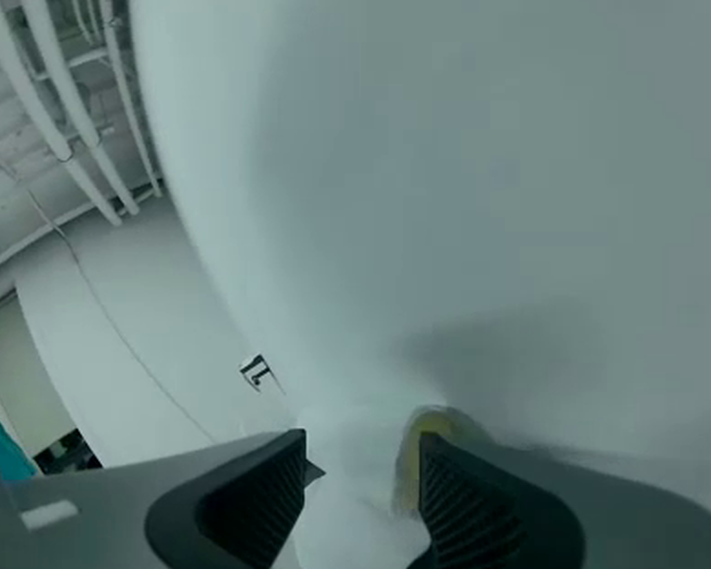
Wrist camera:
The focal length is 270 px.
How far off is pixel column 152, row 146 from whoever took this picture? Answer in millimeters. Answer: 1543 millimeters, roughly.
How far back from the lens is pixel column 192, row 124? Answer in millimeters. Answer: Roughly 308 millimeters.
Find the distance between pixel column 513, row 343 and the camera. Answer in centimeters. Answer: I'd estimate 8.0 centimeters.
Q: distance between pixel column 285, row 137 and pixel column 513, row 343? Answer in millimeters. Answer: I get 145 millimeters.
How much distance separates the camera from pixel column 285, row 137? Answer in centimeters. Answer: 13.8 centimeters or so.
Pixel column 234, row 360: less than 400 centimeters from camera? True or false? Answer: True.
